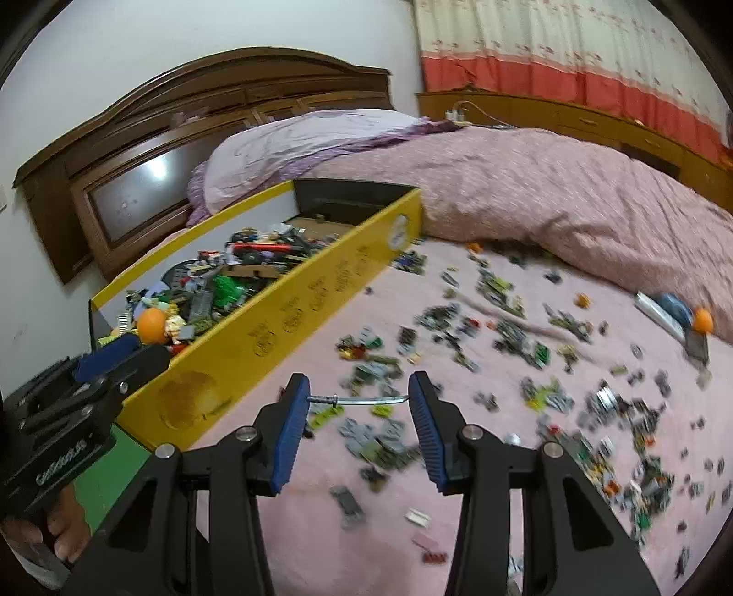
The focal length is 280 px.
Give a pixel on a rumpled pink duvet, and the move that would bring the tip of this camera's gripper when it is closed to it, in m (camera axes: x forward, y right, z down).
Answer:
(573, 197), offset (0.195, 0.338, -0.208)

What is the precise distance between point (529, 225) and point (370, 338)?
0.28 m

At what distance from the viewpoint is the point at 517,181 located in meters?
0.38

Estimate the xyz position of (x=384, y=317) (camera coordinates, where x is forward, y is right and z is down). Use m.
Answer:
(0.320, 0.029, 0.013)

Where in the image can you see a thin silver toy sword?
[354,401]

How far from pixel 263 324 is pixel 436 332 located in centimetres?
17.3

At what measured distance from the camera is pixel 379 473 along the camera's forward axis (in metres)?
0.18

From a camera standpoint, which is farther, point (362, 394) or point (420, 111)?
point (420, 111)

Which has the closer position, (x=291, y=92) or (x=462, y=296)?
(x=462, y=296)

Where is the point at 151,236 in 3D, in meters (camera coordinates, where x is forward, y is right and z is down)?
(0.656, -0.621, -0.209)

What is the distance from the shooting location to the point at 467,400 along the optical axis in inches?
8.45

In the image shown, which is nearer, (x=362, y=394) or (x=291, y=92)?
(x=362, y=394)

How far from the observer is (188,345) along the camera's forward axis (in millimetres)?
213

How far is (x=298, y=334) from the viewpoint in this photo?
0.980ft

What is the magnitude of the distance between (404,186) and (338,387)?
0.34m

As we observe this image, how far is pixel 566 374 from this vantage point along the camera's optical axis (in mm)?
208

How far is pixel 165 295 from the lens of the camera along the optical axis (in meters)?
0.27

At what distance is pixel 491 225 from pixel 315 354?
31.3cm

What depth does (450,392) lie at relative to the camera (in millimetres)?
225
